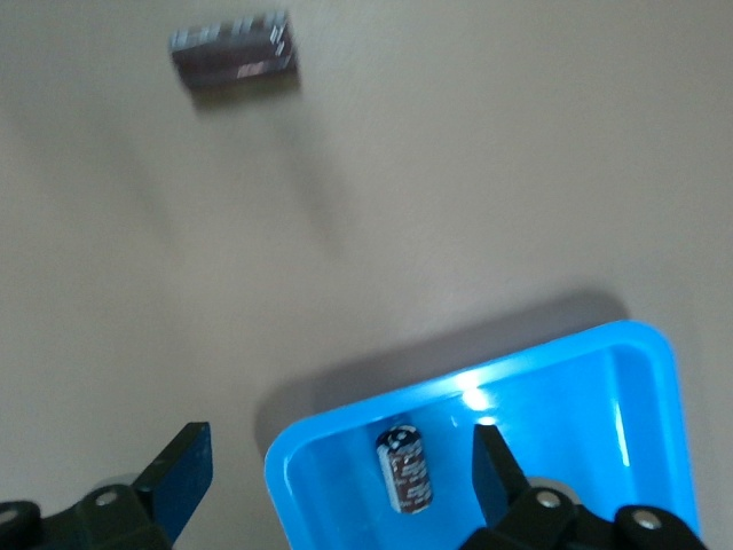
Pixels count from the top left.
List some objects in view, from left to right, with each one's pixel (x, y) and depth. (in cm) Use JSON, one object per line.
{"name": "black battery", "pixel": [400, 449], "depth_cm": 27.5}
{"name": "blue plastic tray", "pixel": [597, 411], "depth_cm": 31.1}

